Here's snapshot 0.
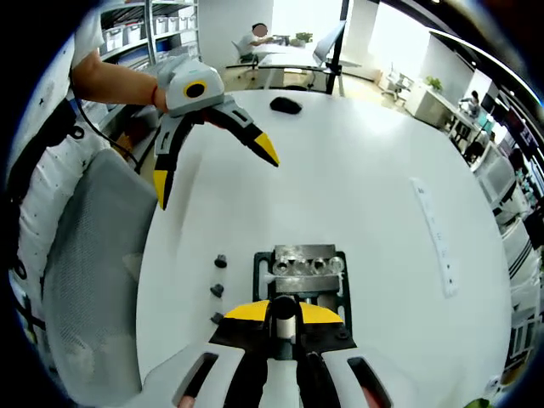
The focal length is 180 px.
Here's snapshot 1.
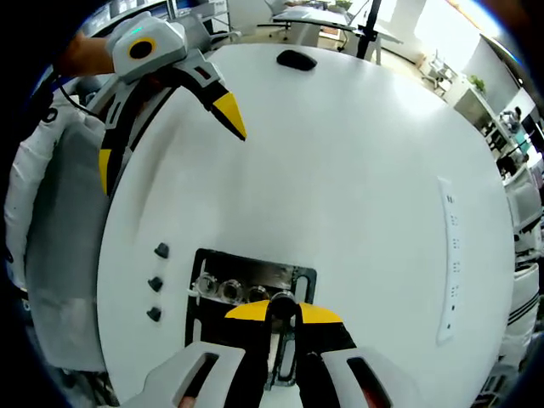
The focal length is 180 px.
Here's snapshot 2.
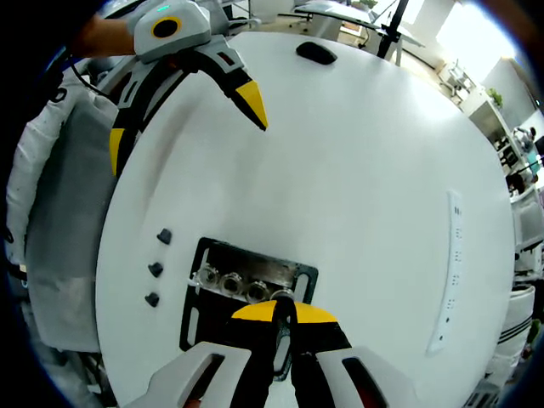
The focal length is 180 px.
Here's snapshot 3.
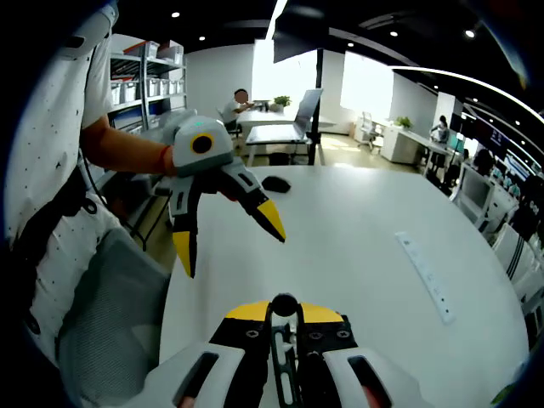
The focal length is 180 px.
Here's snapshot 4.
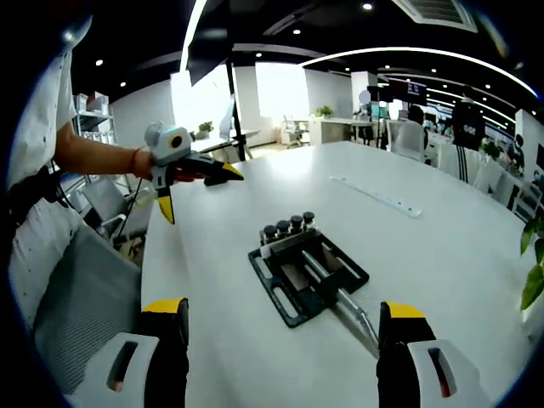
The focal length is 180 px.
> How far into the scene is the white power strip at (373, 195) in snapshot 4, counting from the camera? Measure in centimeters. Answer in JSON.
{"estimate_cm": 45.0}
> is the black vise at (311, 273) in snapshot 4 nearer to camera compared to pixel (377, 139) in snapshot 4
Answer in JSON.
{"estimate": true}
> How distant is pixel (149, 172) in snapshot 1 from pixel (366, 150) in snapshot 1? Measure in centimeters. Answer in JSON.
{"estimate_cm": 34.3}
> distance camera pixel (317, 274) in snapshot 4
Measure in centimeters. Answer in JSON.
{"estimate_cm": 21.9}
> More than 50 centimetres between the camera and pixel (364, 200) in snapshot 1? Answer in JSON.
{"estimate": false}
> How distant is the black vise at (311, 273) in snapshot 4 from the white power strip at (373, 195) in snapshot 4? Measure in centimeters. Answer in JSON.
{"estimate_cm": 34.0}
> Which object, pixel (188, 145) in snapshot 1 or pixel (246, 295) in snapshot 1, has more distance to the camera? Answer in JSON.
{"estimate": "pixel (188, 145) in snapshot 1"}
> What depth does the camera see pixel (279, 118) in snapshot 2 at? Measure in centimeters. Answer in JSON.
{"estimate_cm": 23.7}
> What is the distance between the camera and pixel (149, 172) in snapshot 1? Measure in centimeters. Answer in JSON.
{"estimate_cm": 22.2}
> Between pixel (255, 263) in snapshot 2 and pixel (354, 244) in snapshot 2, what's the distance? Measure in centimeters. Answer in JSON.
{"estimate_cm": 12.0}
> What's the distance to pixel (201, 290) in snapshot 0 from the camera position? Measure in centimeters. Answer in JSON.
{"estimate_cm": 22.5}
